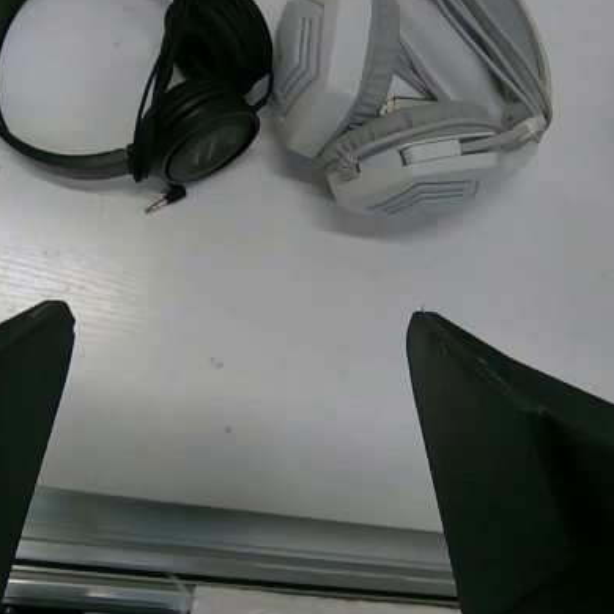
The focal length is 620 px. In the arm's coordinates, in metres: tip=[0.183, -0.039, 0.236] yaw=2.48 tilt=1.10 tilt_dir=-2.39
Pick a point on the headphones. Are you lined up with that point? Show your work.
Headphones: pixel (399, 156)
Going straight down, the gripper lands at: (140, 348)
Error right in the picture: about 0.123 m
Error up in the picture: about 0.101 m
Picture right, in the arm's axes = (cos(yaw), sin(yaw)) = (cos(2.48), sin(2.48)) = (-0.789, 0.614)
Picture up, in the arm's axes = (-sin(yaw), cos(yaw)) = (-0.614, -0.789)
Move = error right * picture right + error up * picture up = 0.123 * (-0.789, 0.614) + 0.101 * (-0.614, -0.789) = (-0.159, -0.004) m
Goal = tip + move = (0.183, -0.039) + (-0.159, -0.004) = (0.024, -0.043) m
Length of the move = sqrt((-0.159)^2 + (-0.004)^2) = 0.159 m
Lined up (within 0.02 m)? 0.159 >= 0.02, so no
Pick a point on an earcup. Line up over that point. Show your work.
Earcup: pixel (384, 27)
Going straight down, the gripper lands at: (140, 348)
Error right in the picture: about 0.117 m
Error up in the picture: about 0.175 m
Picture right, in the arm's axes = (cos(yaw), sin(yaw)) = (cos(2.48), sin(2.48)) = (-0.789, 0.614)
Picture up, in the arm's axes = (-sin(yaw), cos(yaw)) = (-0.614, -0.789)
Move = error right * picture right + error up * picture up = 0.117 * (-0.789, 0.614) + 0.175 * (-0.614, -0.789) = (-0.200, -0.066) m
Goal = tip + move = (0.183, -0.039) + (-0.200, -0.066) = (-0.017, -0.105) m
Length of the move = sqrt((-0.200)^2 + (-0.066)^2) = 0.211 m
Already lined up (within 0.02 m)? 0.211 >= 0.02, so no
